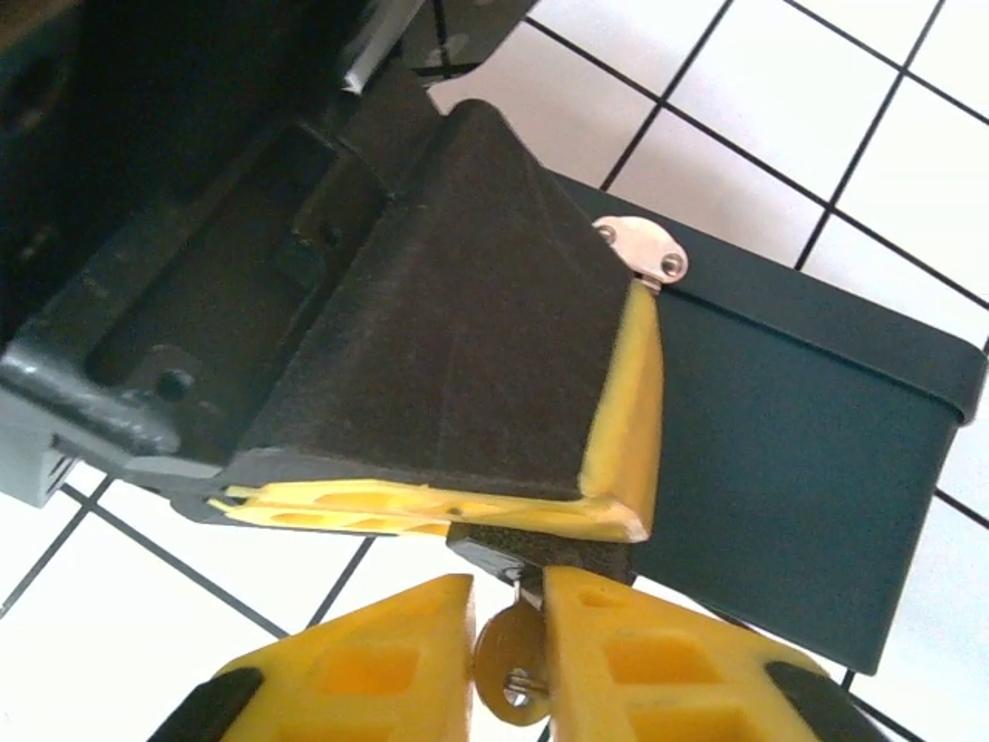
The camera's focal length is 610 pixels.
Query: Needed: the hand-frame displacement taking the fingertips to the key seen at (510, 680). Tell me briefly.
Result: 0.0 centimeters right, 0.7 centimeters down and 0.9 centimeters back, relative to the hand.
Query: The padlock seen at (533, 551) vs the dark blue box seen at (788, 449), closer to tool tip? Tell me briefly.
Result: Closer one's the padlock.
